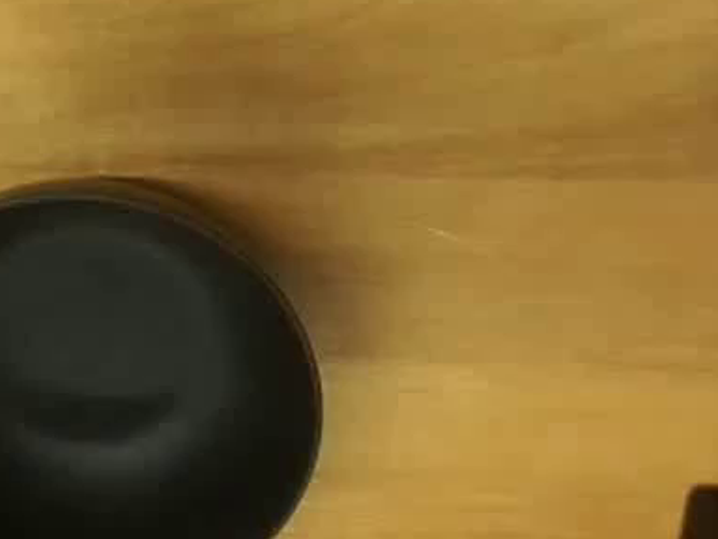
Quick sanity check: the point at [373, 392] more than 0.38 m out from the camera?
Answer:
Yes
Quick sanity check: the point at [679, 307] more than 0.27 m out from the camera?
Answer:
Yes
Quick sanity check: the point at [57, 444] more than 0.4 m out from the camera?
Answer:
Yes
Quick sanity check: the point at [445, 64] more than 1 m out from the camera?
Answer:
No
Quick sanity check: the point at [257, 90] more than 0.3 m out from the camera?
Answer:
Yes
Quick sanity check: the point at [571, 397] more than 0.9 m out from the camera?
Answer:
No
